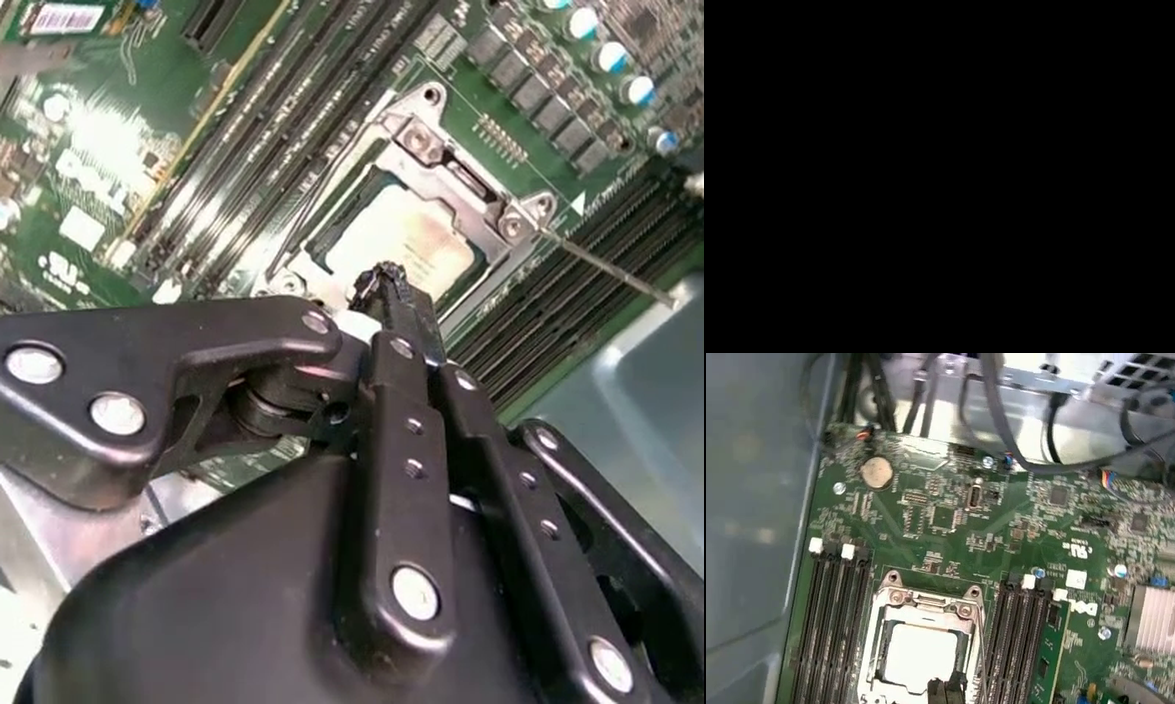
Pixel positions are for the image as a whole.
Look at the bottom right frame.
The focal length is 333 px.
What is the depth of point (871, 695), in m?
0.221
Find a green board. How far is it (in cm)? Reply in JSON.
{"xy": [943, 520], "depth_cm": 22.6}
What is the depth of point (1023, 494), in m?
0.226
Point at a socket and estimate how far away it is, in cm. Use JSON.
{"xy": [926, 602], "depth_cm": 22.0}
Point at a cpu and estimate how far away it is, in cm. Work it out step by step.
Position in the image: (920, 656)
Edge pixels: (888, 652), (953, 668)
Span in the image = sqrt((953 - 888)**2 + (668 - 652)**2) = 67 px
True span ~ 4.4 cm
Distance from the camera = focal length * true span / span in the image = 333 * 4.4 / 67 = 21.9 cm
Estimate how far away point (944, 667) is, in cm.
21.8
